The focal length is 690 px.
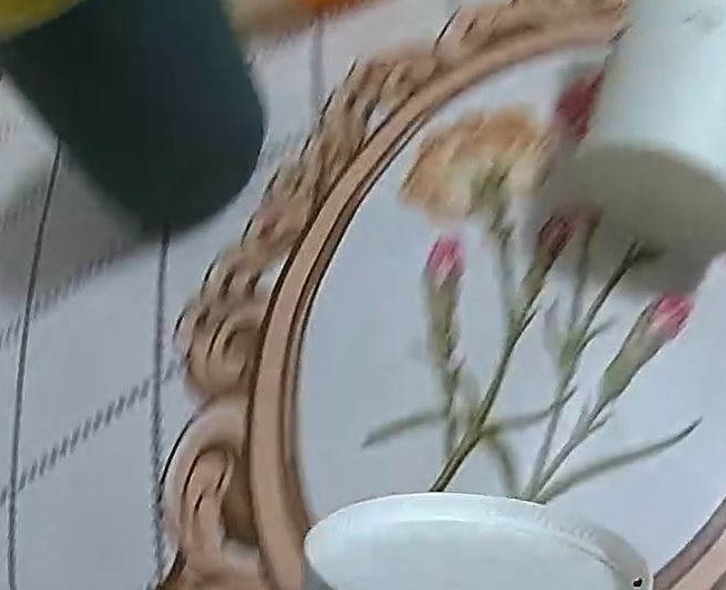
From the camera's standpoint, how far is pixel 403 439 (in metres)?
0.166

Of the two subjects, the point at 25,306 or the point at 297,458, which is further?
the point at 25,306

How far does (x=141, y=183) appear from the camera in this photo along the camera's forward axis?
198 millimetres

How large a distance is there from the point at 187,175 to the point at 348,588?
15.0 cm

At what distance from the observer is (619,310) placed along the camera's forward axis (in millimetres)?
172

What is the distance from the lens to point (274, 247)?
0.202 metres

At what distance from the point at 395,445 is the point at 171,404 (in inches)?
2.53

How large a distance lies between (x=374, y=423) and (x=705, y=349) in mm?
88

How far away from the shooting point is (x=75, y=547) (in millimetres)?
169

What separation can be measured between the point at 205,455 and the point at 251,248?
0.207ft

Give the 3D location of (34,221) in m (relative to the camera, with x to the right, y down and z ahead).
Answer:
(-0.121, -0.033, 0.233)

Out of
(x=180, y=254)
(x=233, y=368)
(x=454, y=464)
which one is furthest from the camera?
(x=180, y=254)

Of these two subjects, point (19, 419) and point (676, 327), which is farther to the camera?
point (19, 419)

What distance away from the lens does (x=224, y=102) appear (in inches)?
7.72

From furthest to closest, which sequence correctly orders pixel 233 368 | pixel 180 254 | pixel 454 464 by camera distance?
pixel 180 254, pixel 233 368, pixel 454 464

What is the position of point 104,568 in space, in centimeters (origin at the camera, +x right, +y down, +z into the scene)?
(-7.1, 6.9, 16.5)

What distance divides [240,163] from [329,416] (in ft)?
0.289

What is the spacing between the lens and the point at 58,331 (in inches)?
8.10

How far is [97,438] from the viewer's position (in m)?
0.184

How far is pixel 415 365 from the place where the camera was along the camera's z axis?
0.175m

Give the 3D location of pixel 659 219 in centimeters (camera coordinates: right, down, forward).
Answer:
(7.8, -2.3, 17.3)

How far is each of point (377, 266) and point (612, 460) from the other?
0.082 metres
